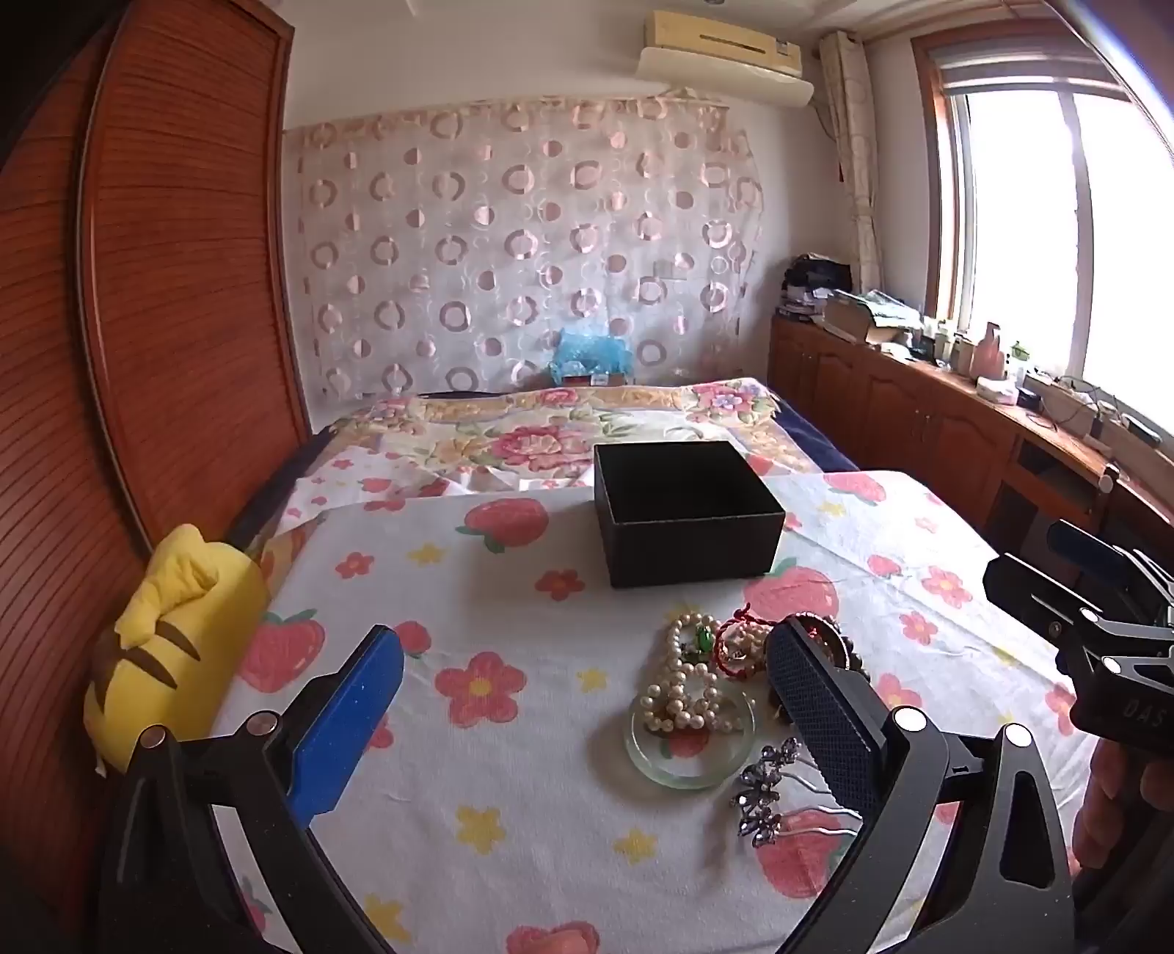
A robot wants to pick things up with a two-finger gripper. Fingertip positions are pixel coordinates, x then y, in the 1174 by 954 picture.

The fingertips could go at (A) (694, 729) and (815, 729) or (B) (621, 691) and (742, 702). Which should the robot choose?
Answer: B

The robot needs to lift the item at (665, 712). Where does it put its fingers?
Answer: [[643, 666], [714, 759]]

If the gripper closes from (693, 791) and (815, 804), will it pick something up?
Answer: Yes

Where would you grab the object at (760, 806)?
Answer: [[716, 790], [796, 804]]

